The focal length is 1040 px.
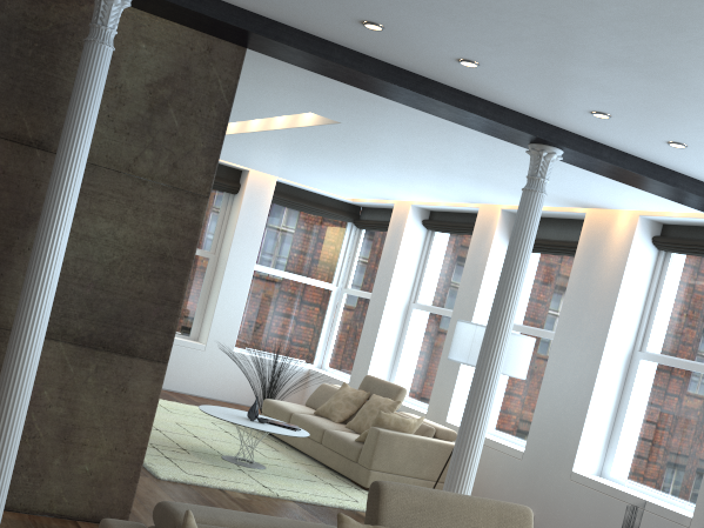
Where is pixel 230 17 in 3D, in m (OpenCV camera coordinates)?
(-0.65, -1.32, 5.62)

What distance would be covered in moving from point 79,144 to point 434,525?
2.74m

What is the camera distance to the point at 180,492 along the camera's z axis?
736cm

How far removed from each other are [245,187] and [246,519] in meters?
9.79

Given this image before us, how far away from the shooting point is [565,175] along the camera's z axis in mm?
8309

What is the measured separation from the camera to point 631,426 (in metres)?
9.28

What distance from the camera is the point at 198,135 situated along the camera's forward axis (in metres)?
6.03

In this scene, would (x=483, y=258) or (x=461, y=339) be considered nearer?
(x=461, y=339)

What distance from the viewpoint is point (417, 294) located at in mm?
12876

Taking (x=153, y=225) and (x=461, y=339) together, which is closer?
(x=153, y=225)

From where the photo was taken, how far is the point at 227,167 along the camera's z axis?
13.6 metres

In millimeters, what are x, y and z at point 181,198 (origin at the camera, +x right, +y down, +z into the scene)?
(-988, -381, 6016)

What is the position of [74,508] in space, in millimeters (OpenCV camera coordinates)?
(-1598, 1408, 5851)

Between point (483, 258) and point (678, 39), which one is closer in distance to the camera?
point (678, 39)

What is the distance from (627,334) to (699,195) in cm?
243

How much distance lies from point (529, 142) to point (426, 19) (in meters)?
1.99

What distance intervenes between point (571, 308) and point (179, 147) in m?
5.02

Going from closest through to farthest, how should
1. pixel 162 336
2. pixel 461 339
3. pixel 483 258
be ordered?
pixel 162 336, pixel 461 339, pixel 483 258

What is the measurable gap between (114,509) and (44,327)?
4.12 ft

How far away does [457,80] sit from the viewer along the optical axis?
20.0 feet

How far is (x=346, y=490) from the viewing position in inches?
359

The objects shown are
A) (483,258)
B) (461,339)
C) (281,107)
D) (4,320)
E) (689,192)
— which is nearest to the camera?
(4,320)

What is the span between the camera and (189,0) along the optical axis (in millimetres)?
5512
